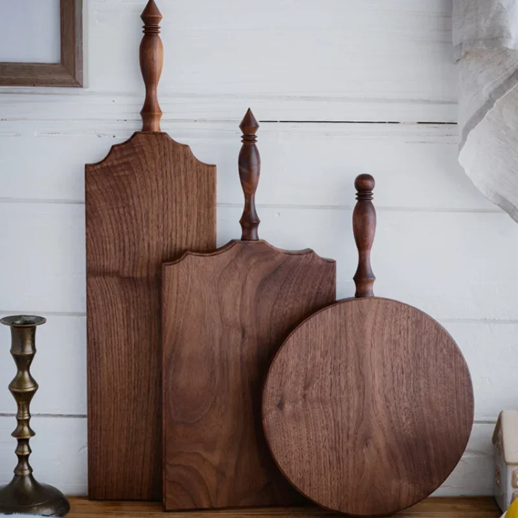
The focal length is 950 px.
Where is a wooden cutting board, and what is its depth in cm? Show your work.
Location: (230, 356)
Edges: (208, 505), (253, 116)
Span in pixels = √((253 - 208)² + (505 - 116)²) = 392 px
Actual span ≈ 47.5 cm
Distance = focal length × actual span / span in pixels = 950 × 47.5 / 392 = 115.1 cm
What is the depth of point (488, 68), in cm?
110.8
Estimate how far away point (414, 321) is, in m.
1.144
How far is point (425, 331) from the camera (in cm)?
114.6
